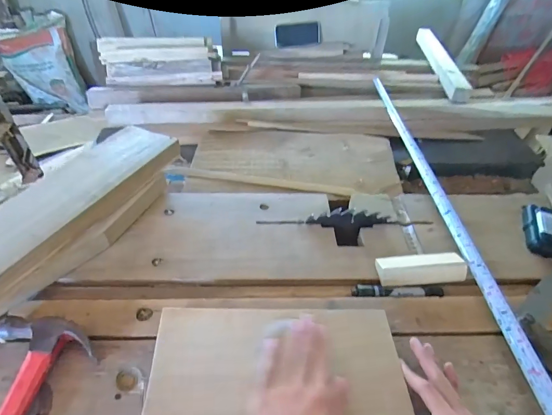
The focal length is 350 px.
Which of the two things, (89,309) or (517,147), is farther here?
(517,147)

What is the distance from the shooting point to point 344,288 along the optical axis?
20.93 inches

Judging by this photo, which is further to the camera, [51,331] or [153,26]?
[153,26]

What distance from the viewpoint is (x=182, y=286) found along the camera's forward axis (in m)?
0.52

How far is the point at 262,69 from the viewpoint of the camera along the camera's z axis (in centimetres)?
112.5

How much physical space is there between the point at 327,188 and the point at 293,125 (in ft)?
0.79

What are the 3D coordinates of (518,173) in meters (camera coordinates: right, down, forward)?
(0.582, -0.081, 0.846)

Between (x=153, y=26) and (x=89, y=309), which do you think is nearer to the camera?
(x=89, y=309)

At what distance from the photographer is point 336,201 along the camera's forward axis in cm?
69.1

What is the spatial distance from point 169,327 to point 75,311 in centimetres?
15.0

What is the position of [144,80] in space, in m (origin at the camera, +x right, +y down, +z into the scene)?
(-0.362, -0.350, 0.968)

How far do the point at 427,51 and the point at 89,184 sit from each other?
3.688ft

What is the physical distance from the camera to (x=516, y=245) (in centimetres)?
59.1

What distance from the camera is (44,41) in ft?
6.66

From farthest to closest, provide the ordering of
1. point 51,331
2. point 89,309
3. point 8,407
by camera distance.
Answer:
point 89,309 → point 51,331 → point 8,407

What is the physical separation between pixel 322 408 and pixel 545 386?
0.26m

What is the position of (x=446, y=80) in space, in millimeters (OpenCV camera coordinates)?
(484, -358, 998)

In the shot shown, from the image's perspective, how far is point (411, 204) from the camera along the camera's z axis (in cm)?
65.0

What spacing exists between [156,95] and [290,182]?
1.704ft

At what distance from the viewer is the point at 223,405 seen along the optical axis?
14.19 inches

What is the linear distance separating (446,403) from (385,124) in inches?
26.28

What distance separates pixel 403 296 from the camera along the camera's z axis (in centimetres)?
51.0

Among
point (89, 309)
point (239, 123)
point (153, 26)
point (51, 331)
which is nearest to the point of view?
point (51, 331)
